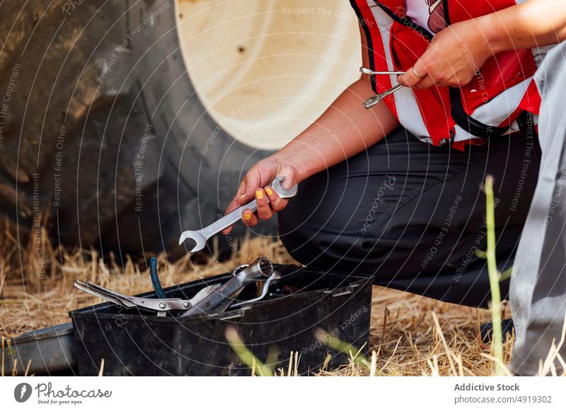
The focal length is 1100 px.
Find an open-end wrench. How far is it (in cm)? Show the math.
Location: (231, 217)
Opposite edges: (179, 244), (295, 184)
Apparent span = √((295 − 179)² + (244 − 184)²) = 131 px
True span ≈ 19.7 cm
Distance from the camera = focal length × true span / apparent span = 1100 × 19.7 / 131 = 165.4 cm
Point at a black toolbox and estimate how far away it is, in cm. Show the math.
Location: (209, 337)
Opposite edges: (77, 348), (368, 310)
Apparent span = √((368 − 77)² + (348 − 310)²) = 293 px
True span ≈ 40.5 cm
Distance from the camera = focal length × true span / apparent span = 1100 × 40.5 / 293 = 152.0 cm
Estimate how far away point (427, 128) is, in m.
1.693
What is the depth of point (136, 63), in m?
2.177
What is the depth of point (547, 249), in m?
1.389
